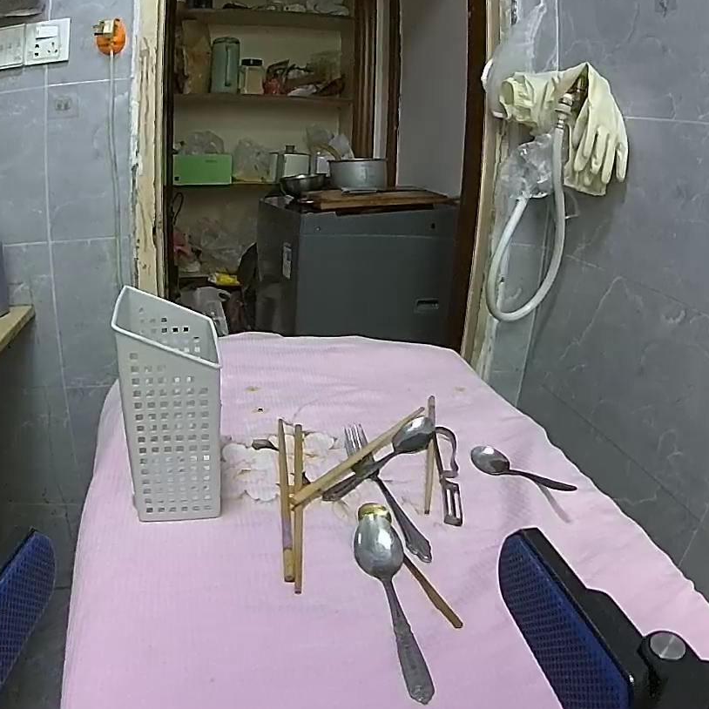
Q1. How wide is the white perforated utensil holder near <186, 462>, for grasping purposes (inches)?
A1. roughly 2.8 in

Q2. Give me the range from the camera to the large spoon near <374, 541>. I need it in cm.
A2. The depth is 38.4 cm.

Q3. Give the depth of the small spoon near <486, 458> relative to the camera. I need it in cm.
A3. About 51.1 cm from the camera.

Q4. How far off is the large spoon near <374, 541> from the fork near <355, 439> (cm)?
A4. About 17.7 cm.

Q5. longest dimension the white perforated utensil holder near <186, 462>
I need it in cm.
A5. It's about 19.0 cm long.

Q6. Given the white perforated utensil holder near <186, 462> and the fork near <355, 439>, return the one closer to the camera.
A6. The white perforated utensil holder is nearer.

